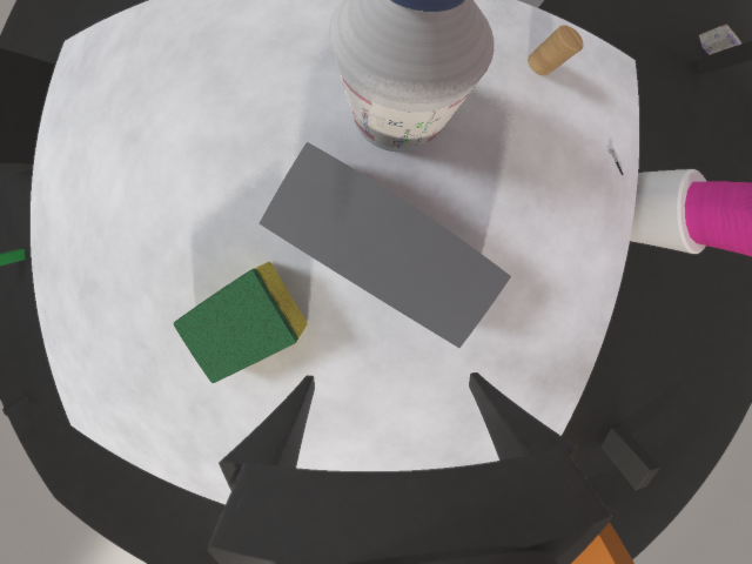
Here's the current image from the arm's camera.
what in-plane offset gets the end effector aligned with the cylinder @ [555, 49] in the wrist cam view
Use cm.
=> right 11.7 centimeters, up 20.1 centimeters
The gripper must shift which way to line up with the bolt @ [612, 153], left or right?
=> right
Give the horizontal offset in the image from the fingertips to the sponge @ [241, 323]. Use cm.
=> left 9.9 centimeters
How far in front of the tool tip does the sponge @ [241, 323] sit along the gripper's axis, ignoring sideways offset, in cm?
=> 6.0 centimeters
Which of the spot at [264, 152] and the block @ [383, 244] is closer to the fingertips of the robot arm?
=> the block @ [383, 244]
